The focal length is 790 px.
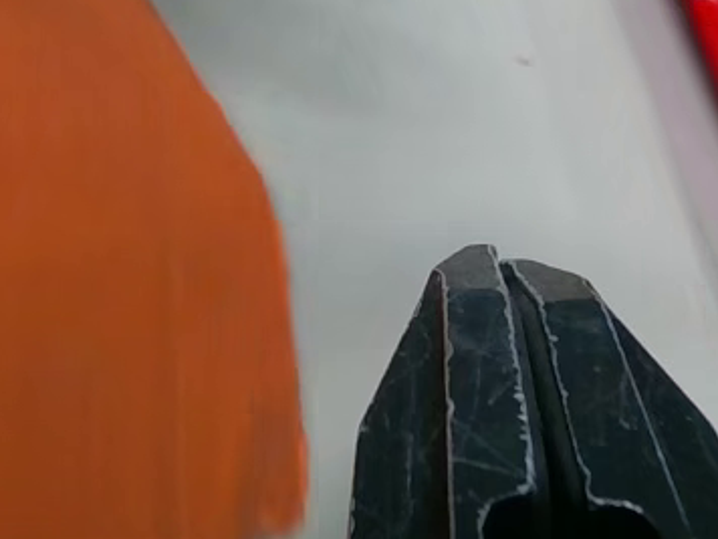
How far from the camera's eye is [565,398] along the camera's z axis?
0.065 m

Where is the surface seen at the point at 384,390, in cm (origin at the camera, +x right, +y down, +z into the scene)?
(0.2, 1.1, 7.2)

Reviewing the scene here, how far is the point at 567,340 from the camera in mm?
70

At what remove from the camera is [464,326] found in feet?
0.234

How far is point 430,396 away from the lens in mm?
67

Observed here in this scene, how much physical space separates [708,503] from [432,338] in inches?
1.04

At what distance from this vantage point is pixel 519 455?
0.199 ft

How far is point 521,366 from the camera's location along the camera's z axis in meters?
0.068

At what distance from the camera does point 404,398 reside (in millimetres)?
69

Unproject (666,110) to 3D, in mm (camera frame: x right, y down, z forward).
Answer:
(76, -39, 187)

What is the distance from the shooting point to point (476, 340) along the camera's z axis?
0.070m

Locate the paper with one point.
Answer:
(3, 208)
